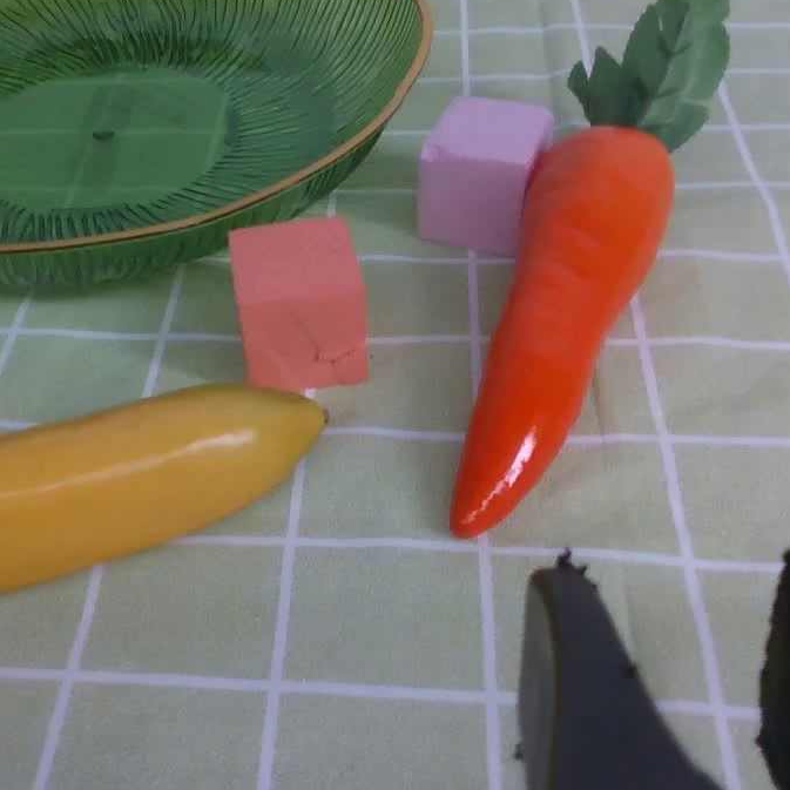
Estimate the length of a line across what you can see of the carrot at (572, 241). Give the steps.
True size ≈ 3.8 cm
Edge pixels: (522, 223), (649, 269)
Apparent size = sqrt((649 - 522)^2 + (269 - 223)^2) = 135 px
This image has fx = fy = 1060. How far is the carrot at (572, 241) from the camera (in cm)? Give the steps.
Depth = focal length * true size / apparent size = 1060 * 3.8 / 135 = 29.8 cm
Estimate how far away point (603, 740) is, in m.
0.08
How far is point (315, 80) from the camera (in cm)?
43.7
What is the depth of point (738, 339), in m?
0.32
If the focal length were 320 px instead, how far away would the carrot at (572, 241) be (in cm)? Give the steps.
Depth = focal length * true size / apparent size = 320 * 3.8 / 135 = 9.0 cm
